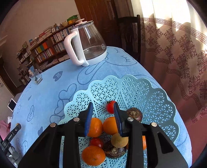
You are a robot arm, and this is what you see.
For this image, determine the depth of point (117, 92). 18.4 centimetres.
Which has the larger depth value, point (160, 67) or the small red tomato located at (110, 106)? Point (160, 67).
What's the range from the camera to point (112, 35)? 160.2 centimetres.
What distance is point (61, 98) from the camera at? 24.2 centimetres.
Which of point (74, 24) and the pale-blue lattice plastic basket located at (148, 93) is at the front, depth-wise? The pale-blue lattice plastic basket located at (148, 93).
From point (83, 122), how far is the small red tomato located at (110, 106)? 9.9 centimetres.
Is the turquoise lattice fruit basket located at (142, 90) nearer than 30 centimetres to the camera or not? Yes.
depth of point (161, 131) 4.8 centimetres.
